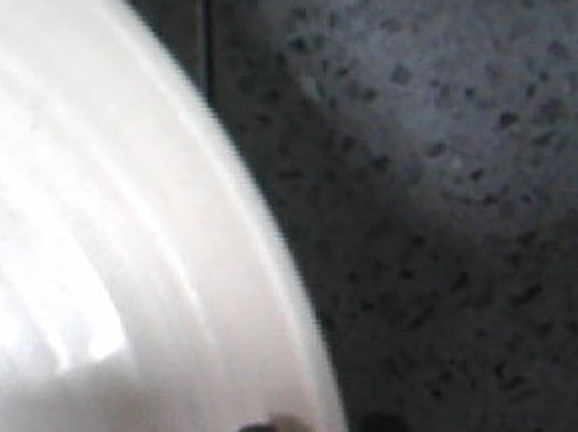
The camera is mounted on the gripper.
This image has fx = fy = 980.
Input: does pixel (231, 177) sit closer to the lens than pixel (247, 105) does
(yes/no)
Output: yes
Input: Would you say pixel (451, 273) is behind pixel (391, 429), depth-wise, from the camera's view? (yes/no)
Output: yes
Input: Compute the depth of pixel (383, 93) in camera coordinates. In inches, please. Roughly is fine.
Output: Pixel (383, 93) sits about 5 inches away.
